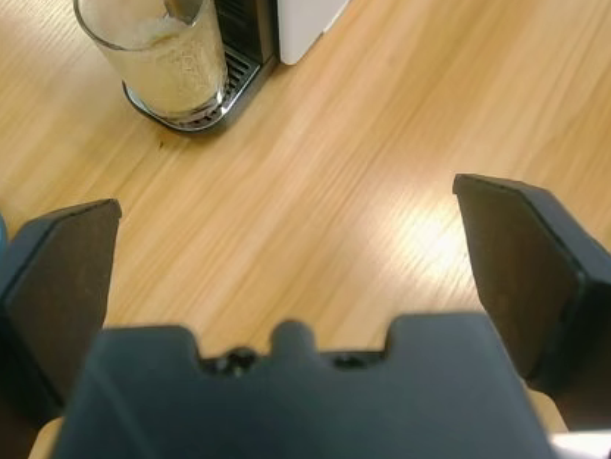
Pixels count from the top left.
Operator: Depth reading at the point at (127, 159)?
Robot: 31.5 cm
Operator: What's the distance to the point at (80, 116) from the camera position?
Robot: 32.2 cm
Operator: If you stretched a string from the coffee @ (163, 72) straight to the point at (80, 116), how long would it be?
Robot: 12.6 cm
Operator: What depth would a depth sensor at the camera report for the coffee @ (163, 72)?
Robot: 23.6 cm
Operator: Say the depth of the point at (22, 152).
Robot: 31.4 cm
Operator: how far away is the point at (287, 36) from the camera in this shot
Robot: 29.5 cm
